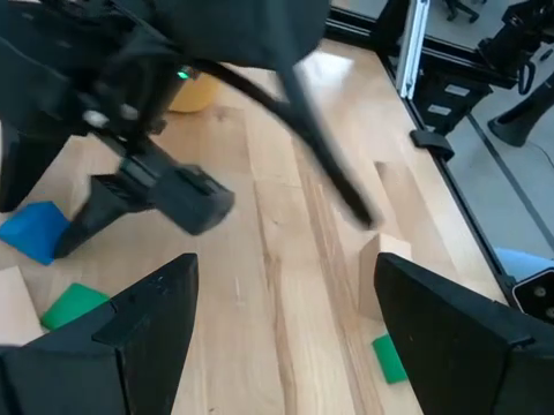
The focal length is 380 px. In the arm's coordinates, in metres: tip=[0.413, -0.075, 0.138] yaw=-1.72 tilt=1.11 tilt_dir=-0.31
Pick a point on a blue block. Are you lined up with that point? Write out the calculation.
Blue block: at (31, 231)
Spot straight below the gripper: (193, 402)
Offset right in the picture ≈ -0.110 m
Offset up in the picture ≈ 0.079 m
Picture right, in the arm's axes = (cos(yaw), sin(yaw)) = (cos(-1.72), sin(-1.72)) = (-0.149, -0.989)
Picture up, in the arm's axes = (-sin(yaw), cos(yaw)) = (0.989, -0.149)
Move = offset right × picture right + offset up × picture up = -0.110 × (-0.149, -0.989) + 0.079 × (0.989, -0.149) = (0.095, 0.097) m
Target = tip + move = (0.413, -0.075) + (0.095, 0.097) = (0.508, 0.022) m
Length of the move = √(0.095² + 0.097²) = 0.136 m
Lined up (within 0.02 m)? 0.136 ≥ 0.02, so no
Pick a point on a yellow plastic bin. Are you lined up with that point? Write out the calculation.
Yellow plastic bin: at (197, 92)
Spot straight below the gripper: (193, 402)
Offset right in the picture ≈ -0.030 m
Offset up in the picture ≈ 0.233 m
Picture right, in the arm's axes = (cos(yaw), sin(yaw)) = (cos(-1.72), sin(-1.72)) = (-0.149, -0.989)
Picture up, in the arm's axes = (-sin(yaw), cos(yaw)) = (0.989, -0.149)
Move = offset right × picture right + offset up × picture up = -0.030 × (-0.149, -0.989) + 0.233 × (0.989, -0.149) = (0.235, -0.005) m
Target = tip + move = (0.413, -0.075) + (0.235, -0.005) = (0.648, -0.080) m
Length of the move = √(0.235² + (-0.005)²) = 0.235 m
Lined up (within 0.02 m)? 0.235 ≥ 0.02, so no
